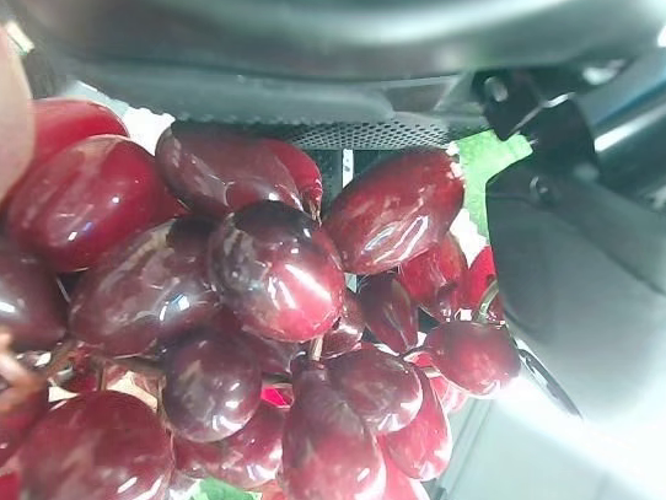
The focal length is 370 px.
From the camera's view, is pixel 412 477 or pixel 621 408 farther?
pixel 412 477

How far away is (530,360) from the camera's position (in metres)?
0.079

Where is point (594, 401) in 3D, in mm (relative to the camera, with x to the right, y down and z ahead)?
(47, 27, 65)

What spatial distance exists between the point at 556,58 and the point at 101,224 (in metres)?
0.078

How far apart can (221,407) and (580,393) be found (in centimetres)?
6.9

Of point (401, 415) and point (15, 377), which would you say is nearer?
point (15, 377)

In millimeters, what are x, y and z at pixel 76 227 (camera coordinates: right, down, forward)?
(-47, -4, 69)

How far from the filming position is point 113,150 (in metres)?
0.074

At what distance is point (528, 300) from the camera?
2.73 inches

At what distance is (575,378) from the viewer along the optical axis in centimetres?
6.8

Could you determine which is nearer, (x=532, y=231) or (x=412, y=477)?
(x=532, y=231)

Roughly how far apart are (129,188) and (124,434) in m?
0.046

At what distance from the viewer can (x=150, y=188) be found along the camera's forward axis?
2.98 inches

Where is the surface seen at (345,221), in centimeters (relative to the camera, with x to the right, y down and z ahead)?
(0.3, -0.6, 8.3)

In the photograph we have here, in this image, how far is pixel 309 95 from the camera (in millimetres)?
59

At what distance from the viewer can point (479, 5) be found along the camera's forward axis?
0.043m

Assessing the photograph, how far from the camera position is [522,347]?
0.259 ft

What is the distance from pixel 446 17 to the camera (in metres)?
0.044

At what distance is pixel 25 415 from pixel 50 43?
0.202 ft

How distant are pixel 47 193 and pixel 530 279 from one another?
0.290 feet

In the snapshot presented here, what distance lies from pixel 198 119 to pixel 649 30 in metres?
0.067
